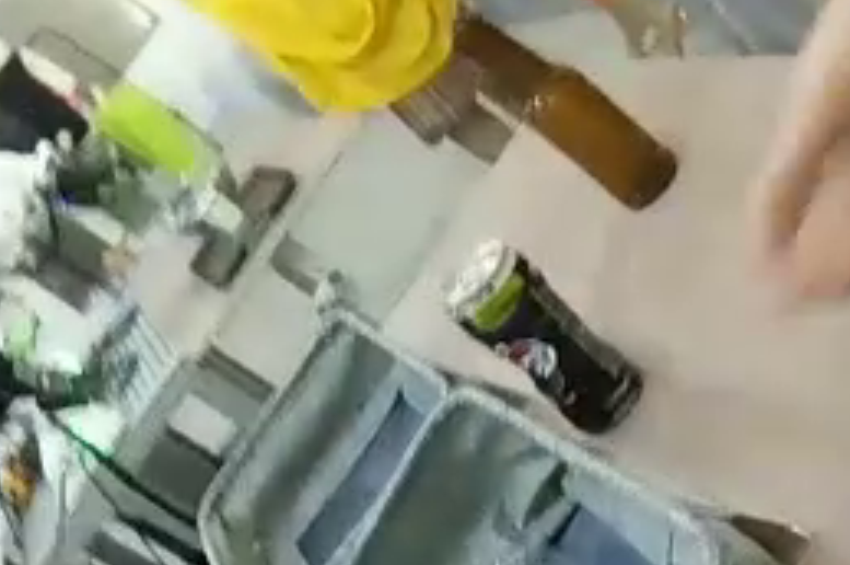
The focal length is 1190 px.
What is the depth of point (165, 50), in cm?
547.3
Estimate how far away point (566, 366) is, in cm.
71.0
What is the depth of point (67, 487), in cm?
237.7
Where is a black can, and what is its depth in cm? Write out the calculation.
Position in the image: (503, 303)
Edge pixels: (463, 266), (629, 411)
Span in pixels = √((629 − 463)² + (411 − 266)²) = 220 px
Actual span ≈ 13.8 cm
Depth = focal length × actual span / span in pixels = 1190 × 13.8 / 220 = 74.6 cm
